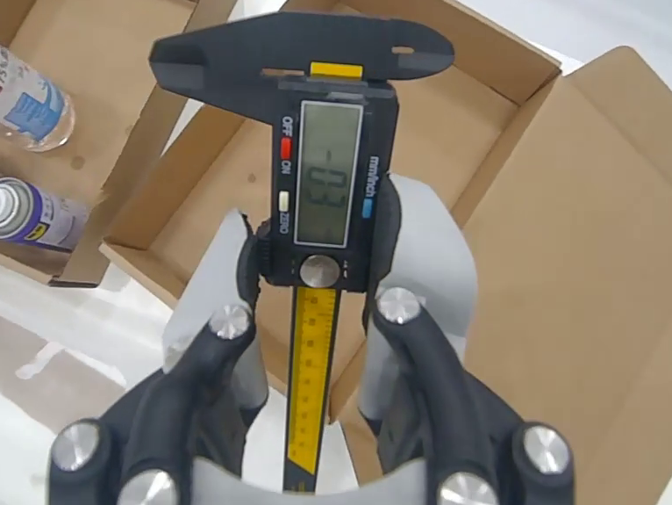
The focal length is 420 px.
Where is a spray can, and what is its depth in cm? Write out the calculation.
Pixel: (7, 208)
Edge pixels: (19, 243), (31, 184)
Apparent size = sqrt((31 - 19)**2 + (243 - 184)**2) = 60 px
Real size ~ 4.2 cm
Distance = focal length * real size / apparent size = 420 * 4.2 / 60 = 29.4 cm
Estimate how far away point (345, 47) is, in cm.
11.2
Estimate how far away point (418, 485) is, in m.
0.060
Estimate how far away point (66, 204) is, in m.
0.326
